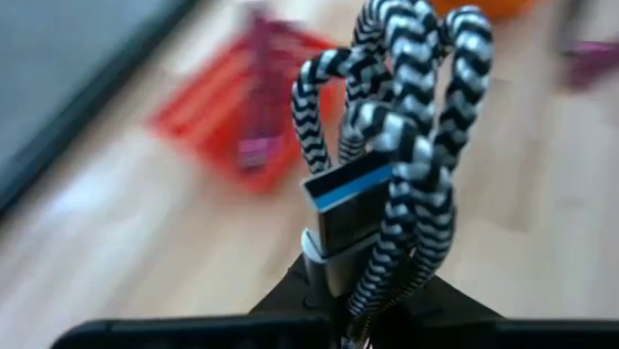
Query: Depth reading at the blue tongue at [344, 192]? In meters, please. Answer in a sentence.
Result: The camera is 0.065 m from the blue tongue at [344, 192].
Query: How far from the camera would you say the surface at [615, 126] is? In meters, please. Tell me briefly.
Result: About 0.313 m.
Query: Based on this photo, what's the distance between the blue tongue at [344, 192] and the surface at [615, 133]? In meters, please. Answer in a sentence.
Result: That's roughly 0.366 m.
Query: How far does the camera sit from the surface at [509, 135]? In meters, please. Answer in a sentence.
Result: That's 0.318 m.
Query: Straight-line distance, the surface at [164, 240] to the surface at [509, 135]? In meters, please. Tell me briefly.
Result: About 0.314 m, straight-line.
